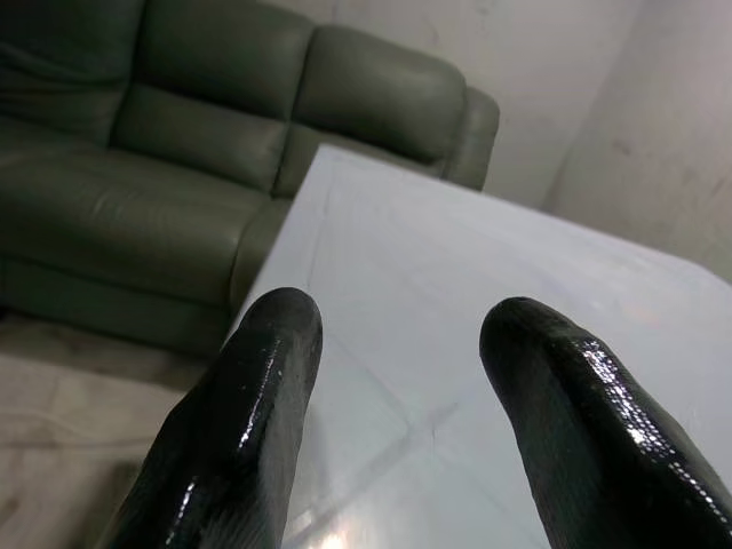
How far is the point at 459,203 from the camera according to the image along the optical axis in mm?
724

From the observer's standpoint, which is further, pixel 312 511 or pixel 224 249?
pixel 224 249

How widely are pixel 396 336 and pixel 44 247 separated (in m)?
0.924

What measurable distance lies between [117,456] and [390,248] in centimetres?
79.4

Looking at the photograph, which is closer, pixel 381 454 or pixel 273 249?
pixel 381 454

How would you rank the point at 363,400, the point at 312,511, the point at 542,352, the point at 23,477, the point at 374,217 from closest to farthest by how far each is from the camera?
the point at 542,352, the point at 312,511, the point at 363,400, the point at 374,217, the point at 23,477

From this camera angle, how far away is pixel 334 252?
1.248ft

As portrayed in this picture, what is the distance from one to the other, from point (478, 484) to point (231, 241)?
85.6 cm

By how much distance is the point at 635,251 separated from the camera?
81.2cm

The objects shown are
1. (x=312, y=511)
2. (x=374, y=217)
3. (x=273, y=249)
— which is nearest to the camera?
(x=312, y=511)

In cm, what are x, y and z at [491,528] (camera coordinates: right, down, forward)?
(4.6, 10.0, 18.0)

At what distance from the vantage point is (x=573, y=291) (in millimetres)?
507

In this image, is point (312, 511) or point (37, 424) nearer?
point (312, 511)

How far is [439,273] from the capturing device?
41.8cm

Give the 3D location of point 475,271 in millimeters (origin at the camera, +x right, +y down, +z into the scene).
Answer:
(100, -1, 455)

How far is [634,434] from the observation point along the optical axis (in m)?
0.061

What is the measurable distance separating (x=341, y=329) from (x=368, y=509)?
0.119m

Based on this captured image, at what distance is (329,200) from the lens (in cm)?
51.0

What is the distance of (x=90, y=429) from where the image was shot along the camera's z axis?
0.929 m

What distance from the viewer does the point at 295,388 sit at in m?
0.076

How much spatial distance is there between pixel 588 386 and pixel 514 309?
0.031m

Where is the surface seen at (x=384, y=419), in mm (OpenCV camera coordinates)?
(6, 68, 216)

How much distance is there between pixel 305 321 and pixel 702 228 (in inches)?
50.87
